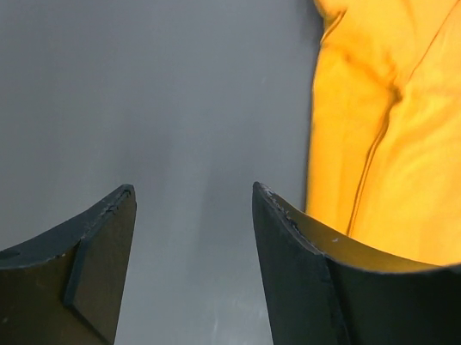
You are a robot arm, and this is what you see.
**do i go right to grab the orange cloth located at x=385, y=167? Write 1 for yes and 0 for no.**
1

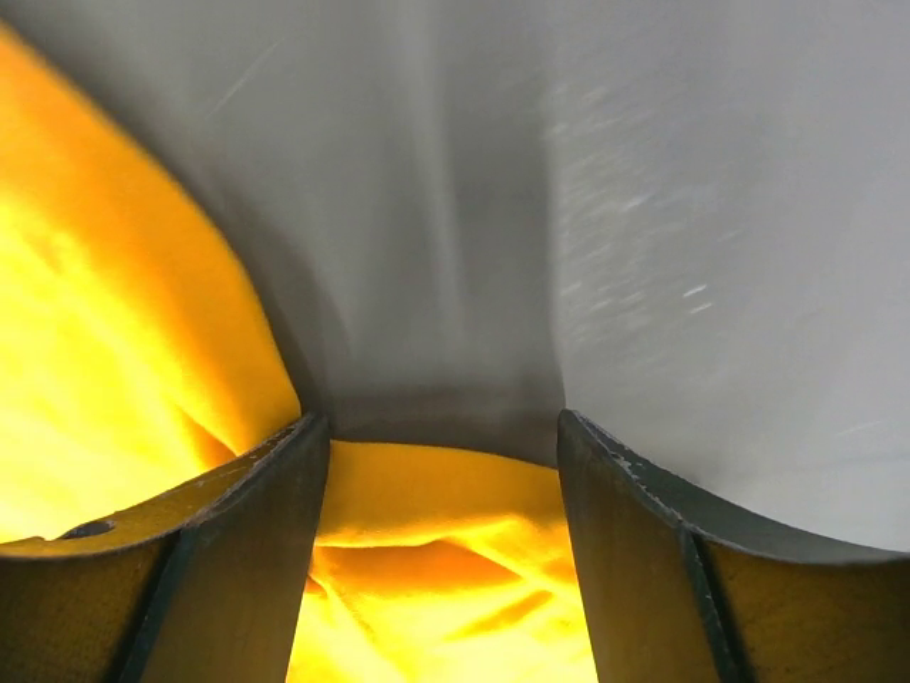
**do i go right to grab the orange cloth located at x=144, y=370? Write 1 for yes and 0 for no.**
0

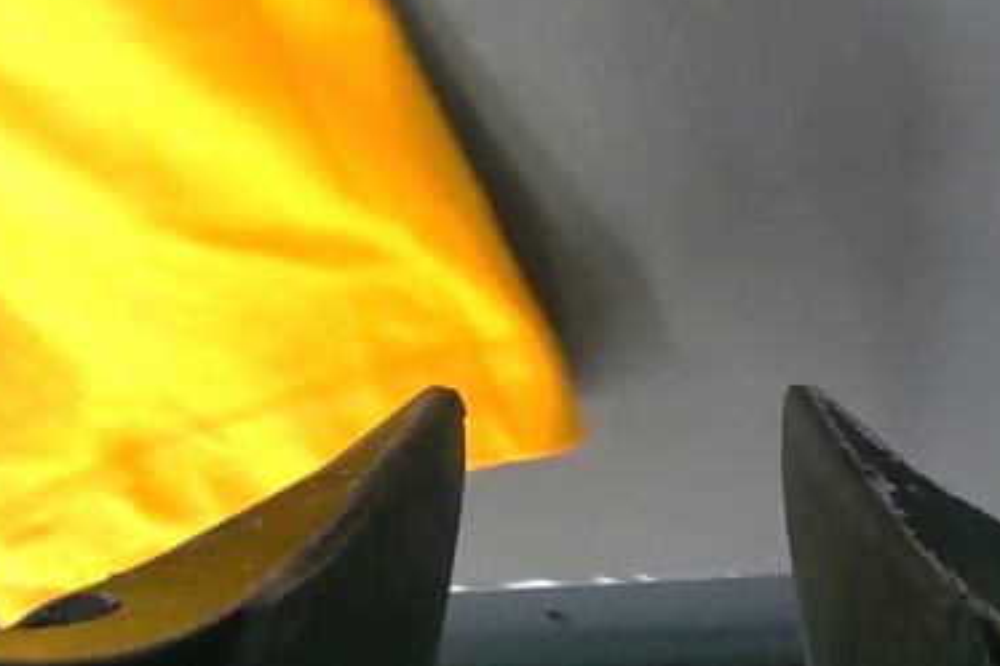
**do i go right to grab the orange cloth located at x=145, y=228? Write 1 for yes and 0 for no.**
0

